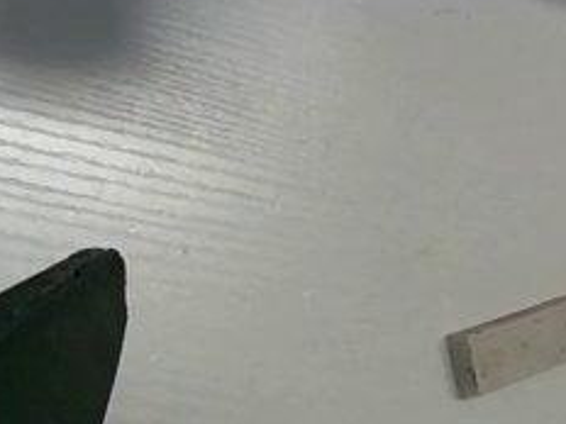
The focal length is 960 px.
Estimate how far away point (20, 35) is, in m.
0.252
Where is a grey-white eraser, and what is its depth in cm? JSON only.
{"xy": [498, 352], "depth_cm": 31.5}
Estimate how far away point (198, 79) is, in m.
0.278
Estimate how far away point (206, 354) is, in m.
0.270
